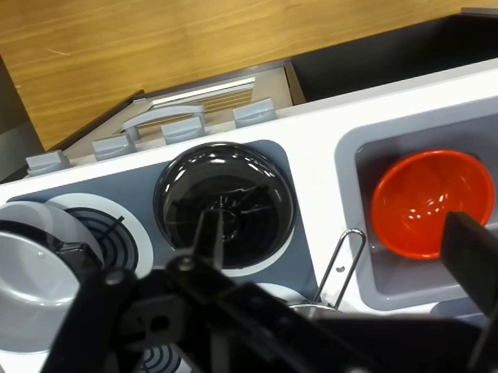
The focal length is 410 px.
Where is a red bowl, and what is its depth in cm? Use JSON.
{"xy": [437, 183], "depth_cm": 37.4}
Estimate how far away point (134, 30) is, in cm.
76.8
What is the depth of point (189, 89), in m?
0.706
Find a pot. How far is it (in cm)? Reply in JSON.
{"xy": [7, 269], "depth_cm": 38.1}
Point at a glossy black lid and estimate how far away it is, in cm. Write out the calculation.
Location: (221, 176)
Edges: (161, 176), (292, 230)
Apparent span = sqrt((292 - 161)^2 + (230 - 176)^2) = 142 px
Real span ≈ 11.9 cm
Distance = focal length * real span / apparent span = 410 * 11.9 / 142 = 34.4 cm
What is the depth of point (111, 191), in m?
0.342
